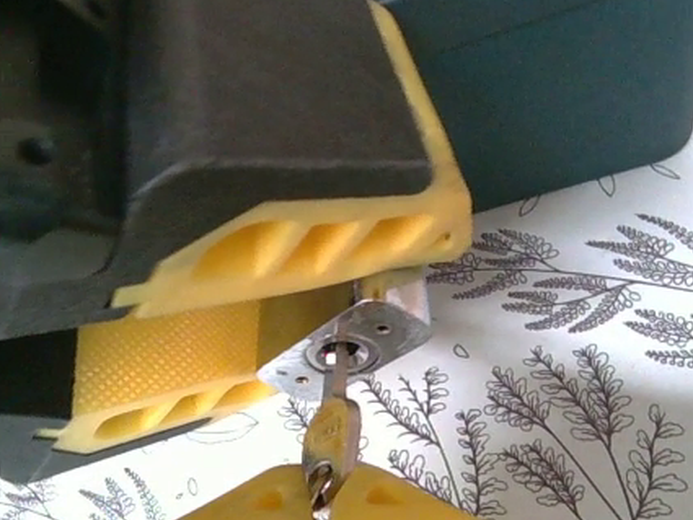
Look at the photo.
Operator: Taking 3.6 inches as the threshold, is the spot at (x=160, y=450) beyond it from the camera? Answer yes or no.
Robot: yes
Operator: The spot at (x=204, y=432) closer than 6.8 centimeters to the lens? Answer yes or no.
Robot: no
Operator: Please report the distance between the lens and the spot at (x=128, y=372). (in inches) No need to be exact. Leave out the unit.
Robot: 4
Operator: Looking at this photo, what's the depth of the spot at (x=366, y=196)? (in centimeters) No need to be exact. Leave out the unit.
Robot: 7
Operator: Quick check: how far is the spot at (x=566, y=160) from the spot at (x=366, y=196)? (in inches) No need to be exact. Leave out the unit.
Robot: 4
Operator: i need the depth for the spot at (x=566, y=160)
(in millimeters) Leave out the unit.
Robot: 154
